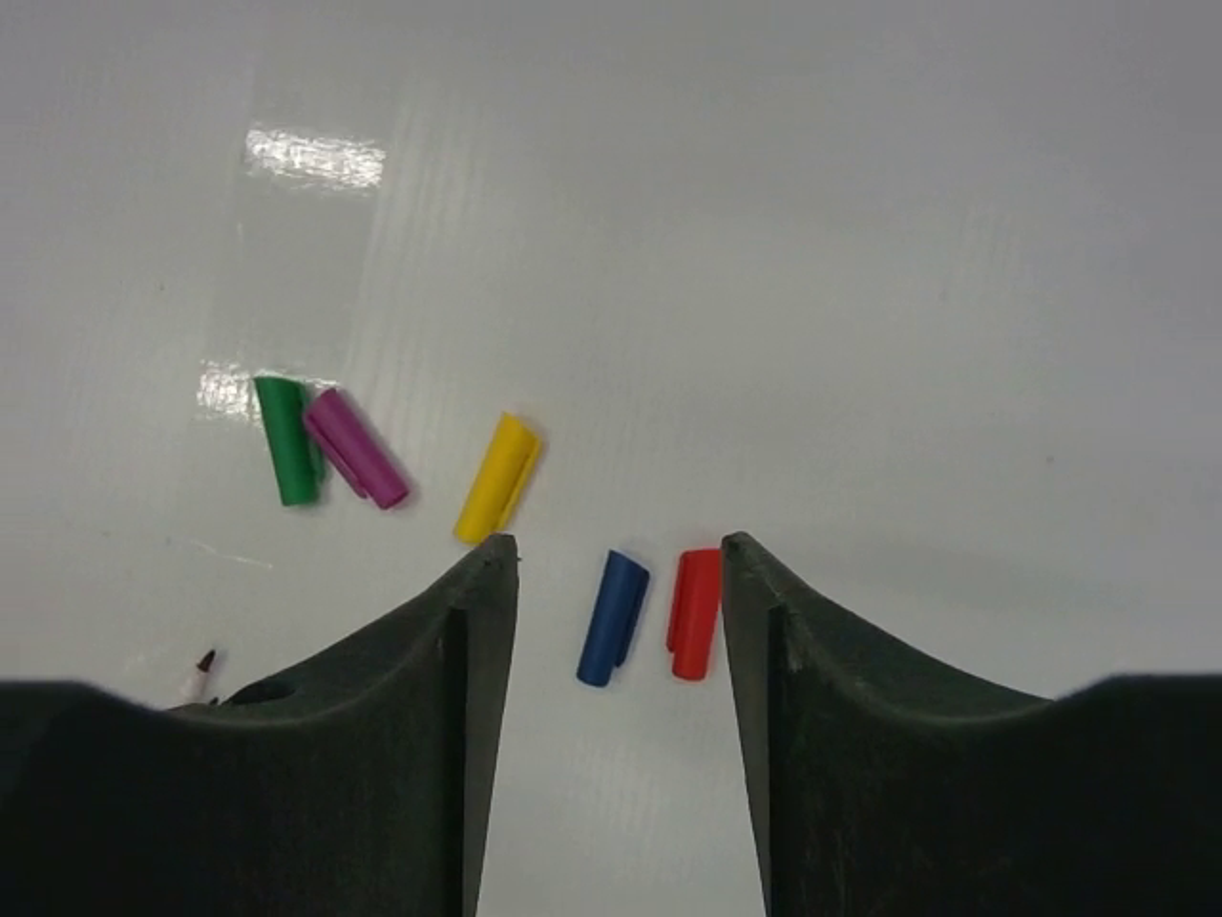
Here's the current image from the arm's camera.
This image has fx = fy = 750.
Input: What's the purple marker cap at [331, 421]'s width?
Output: 0.015 m.
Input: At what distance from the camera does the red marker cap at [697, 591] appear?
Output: 0.228 m.
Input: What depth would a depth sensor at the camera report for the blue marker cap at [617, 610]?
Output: 0.230 m.
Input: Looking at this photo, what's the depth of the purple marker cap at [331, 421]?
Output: 0.233 m.
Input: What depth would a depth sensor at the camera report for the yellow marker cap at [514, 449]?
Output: 0.231 m.
